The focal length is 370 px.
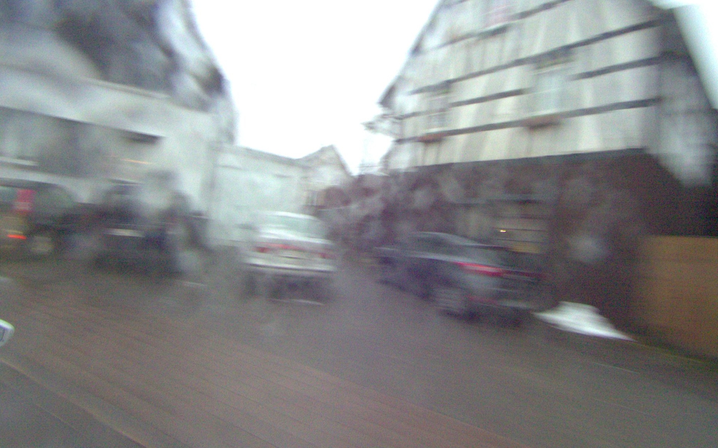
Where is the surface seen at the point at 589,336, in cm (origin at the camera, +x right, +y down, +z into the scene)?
(418, 180, 675)

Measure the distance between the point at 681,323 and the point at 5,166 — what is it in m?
15.8

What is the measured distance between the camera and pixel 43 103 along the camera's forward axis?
1022cm

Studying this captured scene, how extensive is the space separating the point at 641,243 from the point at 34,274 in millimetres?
10726

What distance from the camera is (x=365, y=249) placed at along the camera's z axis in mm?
13246

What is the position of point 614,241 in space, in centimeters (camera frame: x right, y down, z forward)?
(486, 13, 706)

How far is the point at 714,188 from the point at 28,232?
17.0 meters

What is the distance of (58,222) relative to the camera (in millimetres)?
7805

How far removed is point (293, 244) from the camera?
21.4ft

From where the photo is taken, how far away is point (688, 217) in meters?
8.53

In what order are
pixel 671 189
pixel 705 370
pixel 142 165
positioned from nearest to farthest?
pixel 705 370 < pixel 671 189 < pixel 142 165

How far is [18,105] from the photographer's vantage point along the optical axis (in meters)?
10.1

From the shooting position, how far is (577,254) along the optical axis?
7.51 m

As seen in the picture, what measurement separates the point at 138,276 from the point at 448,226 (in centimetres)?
737

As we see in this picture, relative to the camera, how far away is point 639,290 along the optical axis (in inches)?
264

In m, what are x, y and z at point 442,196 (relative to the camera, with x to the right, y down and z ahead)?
(2.30, -1.01, 10.33)

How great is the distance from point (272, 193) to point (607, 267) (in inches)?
374

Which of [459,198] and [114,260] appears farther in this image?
[459,198]

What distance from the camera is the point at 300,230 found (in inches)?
259

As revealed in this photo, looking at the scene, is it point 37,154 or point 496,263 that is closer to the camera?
point 496,263

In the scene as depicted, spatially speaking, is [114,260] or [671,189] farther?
[671,189]

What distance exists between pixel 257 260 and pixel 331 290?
4.61 feet

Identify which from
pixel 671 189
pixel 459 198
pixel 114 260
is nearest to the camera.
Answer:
pixel 114 260
